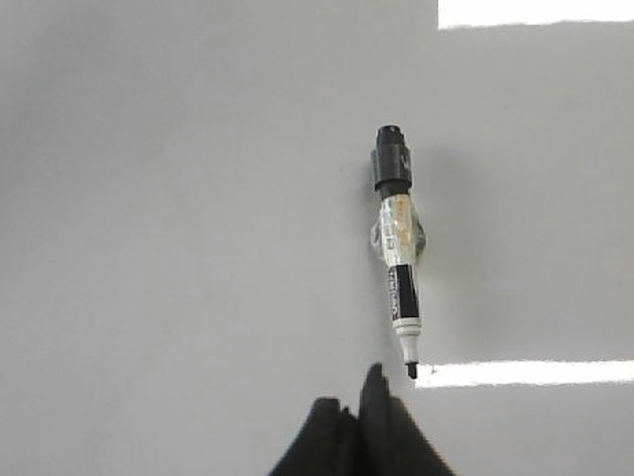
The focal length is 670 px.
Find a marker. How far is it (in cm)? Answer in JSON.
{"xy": [397, 233], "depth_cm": 35.9}
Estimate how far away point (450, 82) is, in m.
0.400
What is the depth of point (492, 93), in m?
0.398
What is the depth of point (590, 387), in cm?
36.2
